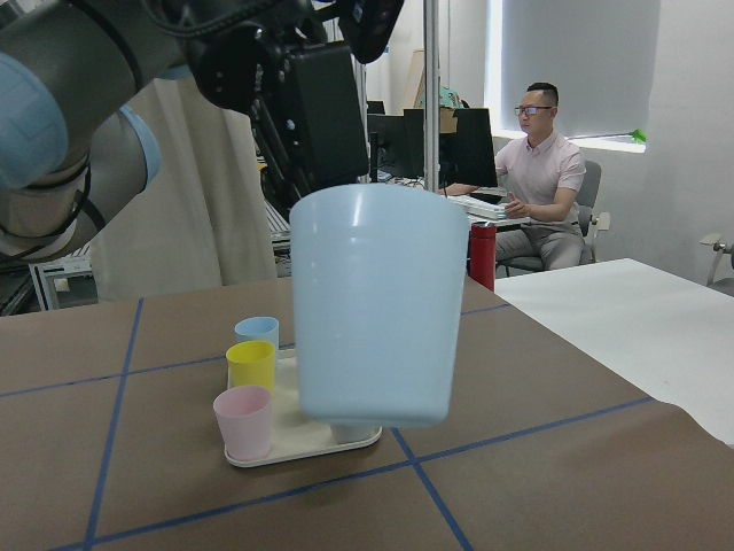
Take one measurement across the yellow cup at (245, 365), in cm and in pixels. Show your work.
True span ≈ 7.0 cm
Edges: (228, 365), (274, 367)
Apparent span = √((274 - 228)² + (367 - 365)²) = 46 px
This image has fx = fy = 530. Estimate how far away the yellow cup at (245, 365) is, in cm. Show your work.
Distance = focal length × true span / apparent span = 530 × 7.0 / 46 = 80.7 cm
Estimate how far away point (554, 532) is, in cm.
58.4
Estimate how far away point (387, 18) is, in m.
0.329
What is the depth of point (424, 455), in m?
0.716
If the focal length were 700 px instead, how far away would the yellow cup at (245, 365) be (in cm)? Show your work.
Distance = focal length × true span / apparent span = 700 × 7.0 / 46 = 106.5 cm
